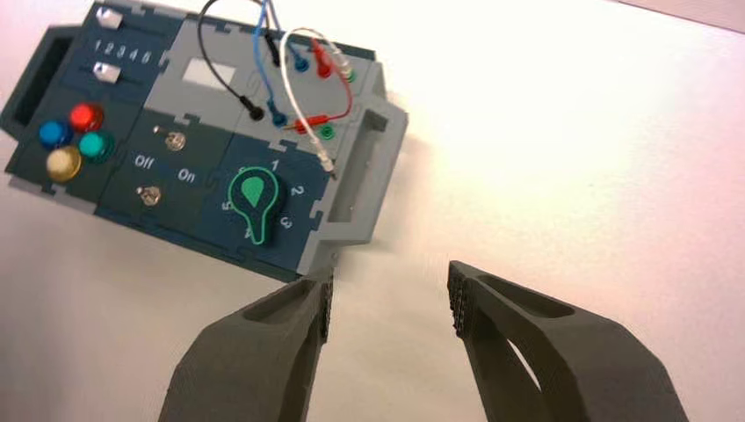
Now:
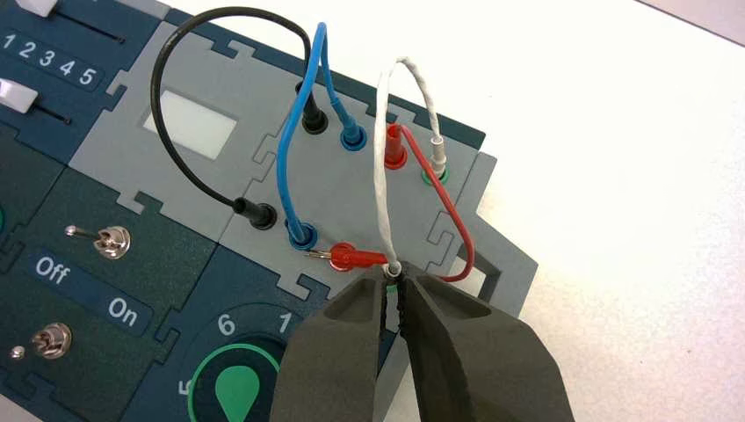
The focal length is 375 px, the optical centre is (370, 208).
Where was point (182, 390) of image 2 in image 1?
[224, 207]
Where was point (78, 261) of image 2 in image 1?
[158, 154]
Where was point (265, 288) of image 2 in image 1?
[262, 150]
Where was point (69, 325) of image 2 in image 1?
[159, 187]
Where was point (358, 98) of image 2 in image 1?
[301, 44]
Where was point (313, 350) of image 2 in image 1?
on the gripper
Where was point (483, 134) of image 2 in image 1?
[373, 51]
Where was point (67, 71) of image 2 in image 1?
[134, 56]
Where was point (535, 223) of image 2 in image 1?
[435, 117]
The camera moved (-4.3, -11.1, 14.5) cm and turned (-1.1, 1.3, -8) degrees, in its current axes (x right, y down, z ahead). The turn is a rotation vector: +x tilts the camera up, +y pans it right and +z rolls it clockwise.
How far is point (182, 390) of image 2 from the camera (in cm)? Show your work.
In image 1: (224, 207)
Lens distortion: small
Corrected for the turn = (224, 207) rotated by (1.1, -1.3, 8) degrees = (216, 179)
Parallax in y = 179 − 390 = -211 px
Pixels from centre = 179 − 208 = -29 px
Depth = (focal length × move down − pixels from centre × move ahead) ÷ parallax = (375 × (-11.1) − (-29) × 14.5) ÷ (-211) = (-4162.5 − (-420.5)) ÷ (-211) = -3742 ÷ (-211) = 17.7 cm
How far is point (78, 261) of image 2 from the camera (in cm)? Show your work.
In image 1: (158, 154)
Lens distortion: small
Corrected for the turn = (158, 154) rotated by (1.1, -1.3, 8) degrees = (156, 116)
Parallax in y = 116 − 261 = -145 px
Pixels from centre = 116 − 208 = -92 px
Depth = (focal length × move down − pixels from centre × move ahead) ÷ parallax = (375 × (-11.1) − (-92) × 14.5) ÷ (-145) = (-4162.5 − (-1334)) ÷ (-145) = -2828.5 ÷ (-145) = 19.5 cm
